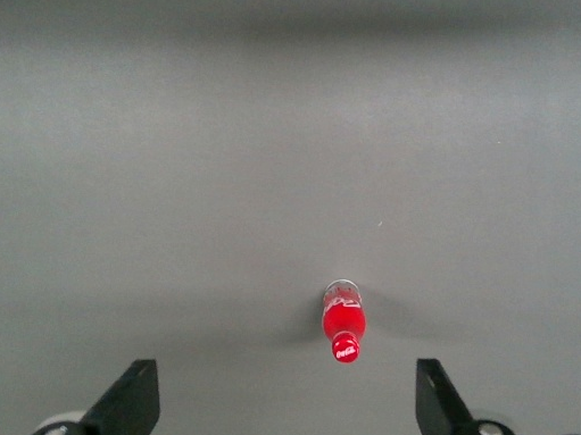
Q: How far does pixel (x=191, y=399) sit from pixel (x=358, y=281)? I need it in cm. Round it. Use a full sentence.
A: Taking depth into account, pixel (x=358, y=281) and pixel (x=191, y=399) are 30 centimeters apart.
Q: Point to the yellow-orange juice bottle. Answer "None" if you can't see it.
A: None
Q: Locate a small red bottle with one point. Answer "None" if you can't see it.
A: (x=343, y=329)
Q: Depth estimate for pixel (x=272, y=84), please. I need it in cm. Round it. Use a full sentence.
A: Pixel (x=272, y=84) is at a depth of 60 centimeters.
